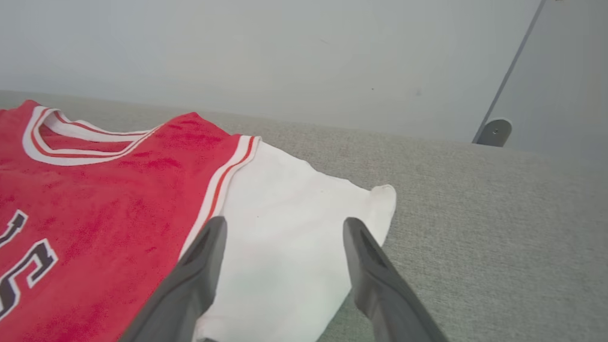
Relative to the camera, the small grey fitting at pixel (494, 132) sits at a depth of 0.48 meters.
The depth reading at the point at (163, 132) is 0.24 meters.
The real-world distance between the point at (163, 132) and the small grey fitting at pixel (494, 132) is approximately 0.48 meters.
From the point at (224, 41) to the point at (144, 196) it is 0.34 meters.
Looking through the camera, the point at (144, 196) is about 0.19 meters away.
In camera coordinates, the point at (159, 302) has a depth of 0.07 meters.
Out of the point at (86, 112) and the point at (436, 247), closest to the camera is the point at (436, 247).
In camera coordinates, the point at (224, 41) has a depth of 0.45 meters.
